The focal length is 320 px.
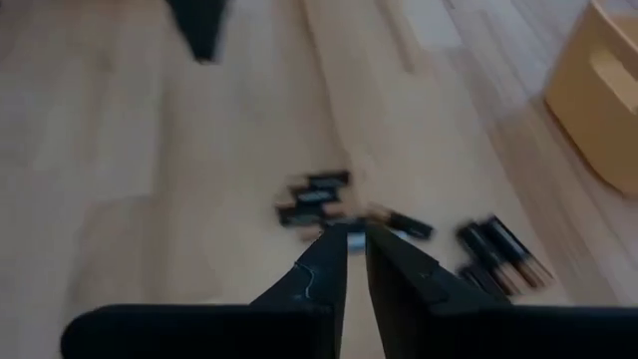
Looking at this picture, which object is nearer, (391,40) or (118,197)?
(118,197)

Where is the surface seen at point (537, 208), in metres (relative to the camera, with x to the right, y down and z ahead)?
(0.146, 0.018, 0.218)

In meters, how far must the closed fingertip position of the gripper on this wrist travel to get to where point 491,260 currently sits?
0.122

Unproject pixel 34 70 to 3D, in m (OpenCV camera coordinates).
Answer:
(-0.258, -0.100, 0.289)

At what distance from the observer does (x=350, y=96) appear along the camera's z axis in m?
0.268

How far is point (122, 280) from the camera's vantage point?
199 millimetres

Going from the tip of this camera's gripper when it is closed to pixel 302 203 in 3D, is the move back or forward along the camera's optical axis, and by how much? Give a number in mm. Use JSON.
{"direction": "forward", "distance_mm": 105}

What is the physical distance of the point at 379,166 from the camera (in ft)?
0.773

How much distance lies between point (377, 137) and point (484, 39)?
15.6 centimetres

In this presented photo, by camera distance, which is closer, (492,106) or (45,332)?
(45,332)

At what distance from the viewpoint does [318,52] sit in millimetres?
294

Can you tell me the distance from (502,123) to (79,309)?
1.038 feet

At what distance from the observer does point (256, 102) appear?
26.7 cm

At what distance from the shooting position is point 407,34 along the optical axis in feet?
0.999

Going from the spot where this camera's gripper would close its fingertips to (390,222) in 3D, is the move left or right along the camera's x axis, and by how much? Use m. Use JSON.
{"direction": "right", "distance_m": 0.033}

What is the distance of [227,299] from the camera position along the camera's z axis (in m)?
0.193

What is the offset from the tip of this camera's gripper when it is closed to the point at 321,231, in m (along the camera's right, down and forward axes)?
(-0.010, 0.013, 0.098)

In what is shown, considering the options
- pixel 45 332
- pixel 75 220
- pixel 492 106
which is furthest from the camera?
pixel 492 106

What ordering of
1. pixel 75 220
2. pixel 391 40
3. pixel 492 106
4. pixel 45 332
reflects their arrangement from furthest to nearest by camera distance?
pixel 391 40
pixel 492 106
pixel 75 220
pixel 45 332

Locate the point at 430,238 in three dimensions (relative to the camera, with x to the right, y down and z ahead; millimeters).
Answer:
(69, 36, 207)

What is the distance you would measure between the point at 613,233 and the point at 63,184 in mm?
377

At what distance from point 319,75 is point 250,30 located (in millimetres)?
90

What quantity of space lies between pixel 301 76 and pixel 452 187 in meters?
0.154

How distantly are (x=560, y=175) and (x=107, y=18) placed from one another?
0.428m

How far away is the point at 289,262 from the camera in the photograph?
0.203m

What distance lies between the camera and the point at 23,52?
0.987 ft

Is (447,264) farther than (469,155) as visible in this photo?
No
